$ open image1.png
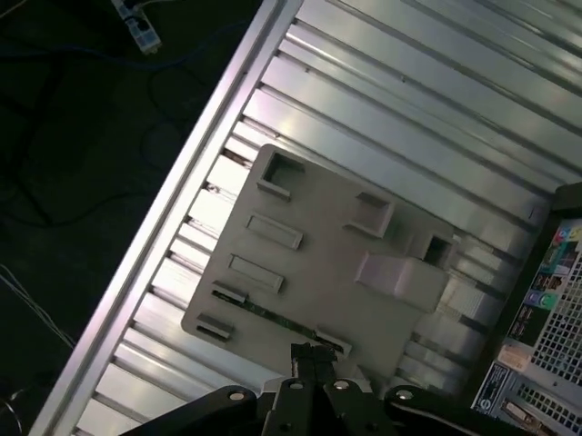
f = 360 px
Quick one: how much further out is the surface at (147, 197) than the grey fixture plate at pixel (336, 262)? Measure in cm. Around 82.7cm deeper.
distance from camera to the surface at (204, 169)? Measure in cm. 37.2cm or so.
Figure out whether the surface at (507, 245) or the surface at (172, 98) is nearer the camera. The surface at (507, 245) is the nearer one.
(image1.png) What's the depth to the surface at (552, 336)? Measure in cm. 30.8cm or so.
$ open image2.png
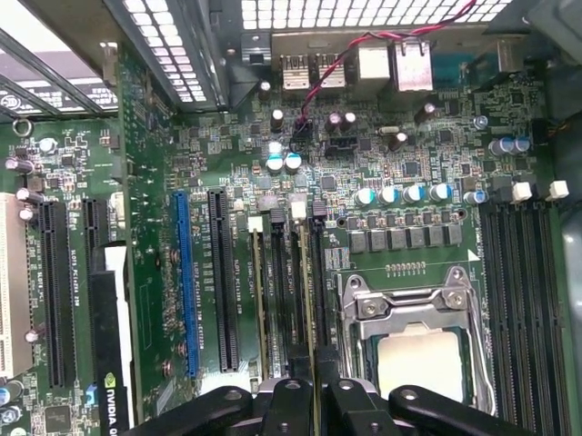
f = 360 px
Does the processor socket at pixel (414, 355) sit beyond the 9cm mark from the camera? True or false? true
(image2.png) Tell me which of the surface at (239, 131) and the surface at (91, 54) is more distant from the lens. The surface at (239, 131), I'd say.
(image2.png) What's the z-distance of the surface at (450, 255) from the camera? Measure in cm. About 19.3cm from the camera.
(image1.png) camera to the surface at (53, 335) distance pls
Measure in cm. Roughly 117.2cm.
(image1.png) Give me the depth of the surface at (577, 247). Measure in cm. The depth is 32.5cm.
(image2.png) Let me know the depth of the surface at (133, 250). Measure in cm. Its depth is about 11.6cm.
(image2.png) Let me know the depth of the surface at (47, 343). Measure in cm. It's about 17.2cm away.
